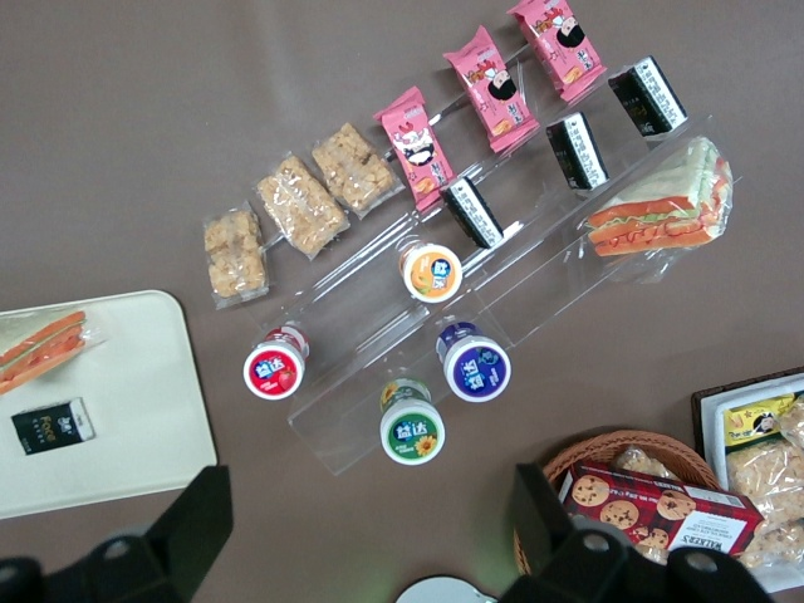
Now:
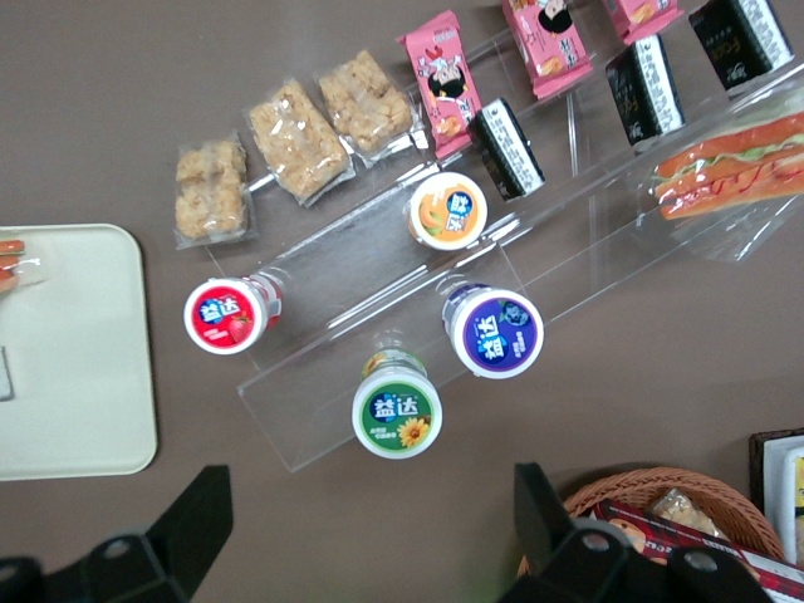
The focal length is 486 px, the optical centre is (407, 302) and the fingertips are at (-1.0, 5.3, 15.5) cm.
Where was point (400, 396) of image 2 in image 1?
[414, 422]
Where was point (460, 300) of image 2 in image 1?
[449, 344]
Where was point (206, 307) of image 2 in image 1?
[259, 367]
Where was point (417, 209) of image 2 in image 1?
[409, 275]
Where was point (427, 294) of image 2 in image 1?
[423, 332]
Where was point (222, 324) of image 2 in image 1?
[273, 378]
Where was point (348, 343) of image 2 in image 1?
[367, 377]
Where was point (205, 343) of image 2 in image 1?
[262, 393]
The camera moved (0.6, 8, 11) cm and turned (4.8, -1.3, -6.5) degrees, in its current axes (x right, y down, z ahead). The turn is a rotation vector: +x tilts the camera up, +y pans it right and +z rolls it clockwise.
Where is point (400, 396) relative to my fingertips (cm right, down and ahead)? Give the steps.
In image 1: (414, 422)
Lens distortion: small
Corrected for the turn = (414, 422) rotated by (-4.8, 1.3, 6.5) degrees = (409, 467)
Shift in y = 467 - 396 = 71 px
Pixels from centre = 467 - 302 = 165 px
Depth = (focal length * move down - pixels from centre * move ahead) / shift = (486 * 8 - 165 * 11) / 71 = (3888 - 1815) / 71 = 2073 / 71 = 29.2 cm
Right of the camera = (x - centre x) * depth / focal length = (400 - 407) * 29.2 / 486 = -0.4 cm
Down from the camera = (y - centre y) * depth / focal length = (396 - 302) * 29.2 / 486 = 5.6 cm
From the fingertips = (right, down, depth) - fingertips = (-0.4, 5.6, 29.2) - (-1.0, 5.3, 15.5) = (0.6, 0.3, 13.7) cm
Between the fingers? no
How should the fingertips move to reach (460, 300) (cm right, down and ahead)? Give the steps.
In image 1: (449, 344)
Lens distortion: small
Corrected for the turn = (449, 344) rotated by (-4.8, 1.3, 6.5) degrees = (453, 391)
Shift in y = 391 - 300 = 91 px
Pixels from centre = 391 - 302 = 89 px
Depth = (focal length * move down - pixels from centre * move ahead) / shift = (486 * 8 - 89 * 11) / 91 = (3888 - 979) / 91 = 2909 / 91 = 32.0 cm
Right of the camera = (x - centre x) * depth / focal length = (460 - 407) * 32.0 / 486 = 3.5 cm
Down from the camera = (y - centre y) * depth / focal length = (300 - 302) * 32.0 / 486 = -0.1 cm
From the fingertips = (right, down, depth) - fingertips = (3.5, -0.1, 32.0) - (-1.0, 5.3, 15.5) = (4.5, -5.4, 16.5) cm
Between the fingers? no
